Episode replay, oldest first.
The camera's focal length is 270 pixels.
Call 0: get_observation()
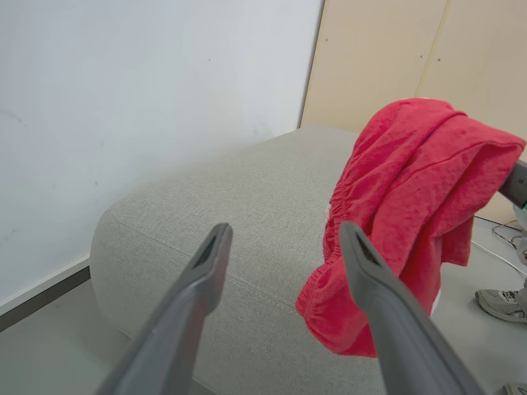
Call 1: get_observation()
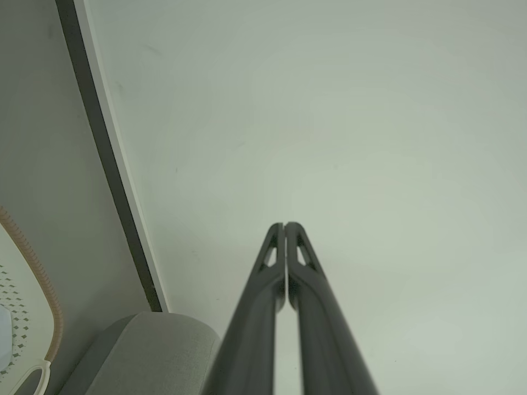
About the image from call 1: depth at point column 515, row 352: 929 millimetres
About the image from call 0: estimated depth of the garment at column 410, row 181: 164 millimetres
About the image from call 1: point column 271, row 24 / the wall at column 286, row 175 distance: 333 millimetres
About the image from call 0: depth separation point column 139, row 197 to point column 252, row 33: 505 millimetres
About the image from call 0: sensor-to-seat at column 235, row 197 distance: 479 millimetres
